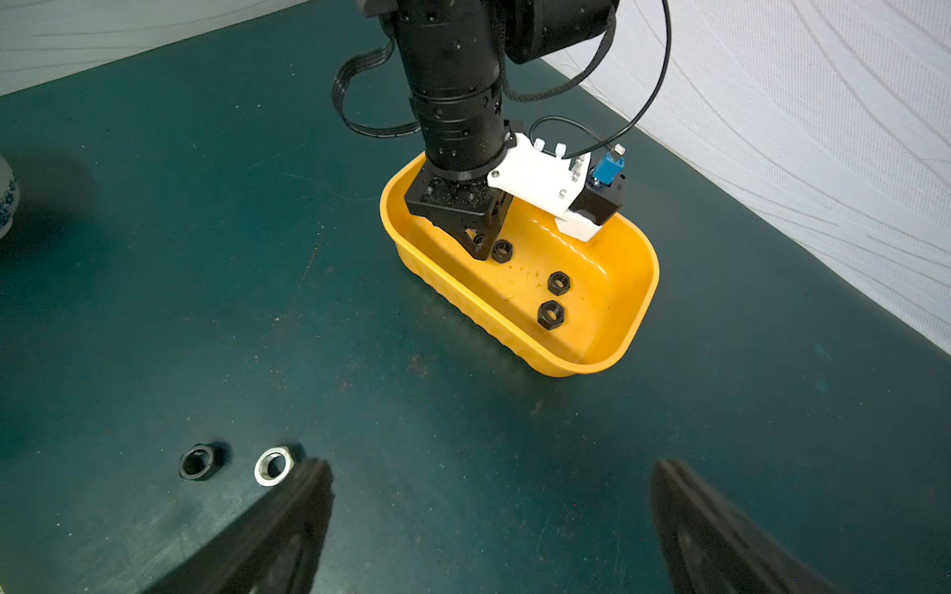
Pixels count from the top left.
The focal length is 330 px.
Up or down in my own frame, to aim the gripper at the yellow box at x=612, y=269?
Down.
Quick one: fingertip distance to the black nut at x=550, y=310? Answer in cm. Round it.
26 centimeters.
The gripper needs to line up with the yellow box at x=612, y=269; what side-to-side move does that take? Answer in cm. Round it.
14 centimeters to the right.
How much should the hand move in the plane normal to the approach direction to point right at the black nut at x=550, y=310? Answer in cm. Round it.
7 centimeters to the right; 8 centimeters down.
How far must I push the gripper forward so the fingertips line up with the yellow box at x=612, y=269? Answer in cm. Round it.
28 centimeters.
